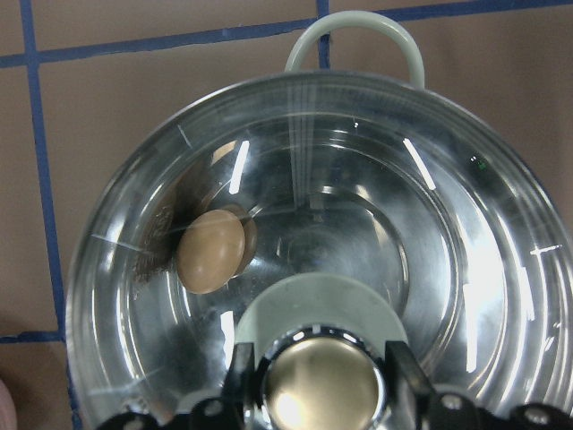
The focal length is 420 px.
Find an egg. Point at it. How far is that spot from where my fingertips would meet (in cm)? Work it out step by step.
Where the fingertips would meet: at (319, 365), depth ≈ 16.0 cm
Egg: at (211, 245), depth ≈ 26.9 cm
Forward = object depth − fingertip depth = 26.9 − 16.0 = 10.9 cm
Right of the fingertips ≈ -6.1 cm
Down from the fingertips ≈ -3.8 cm
Total distance = √(forward² + right² + down²) = √(10.9² + (-6.1)² + (-3.8)²) = 13.1 cm
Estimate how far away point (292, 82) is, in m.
0.20
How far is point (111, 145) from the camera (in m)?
0.35
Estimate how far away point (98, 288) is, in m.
0.22
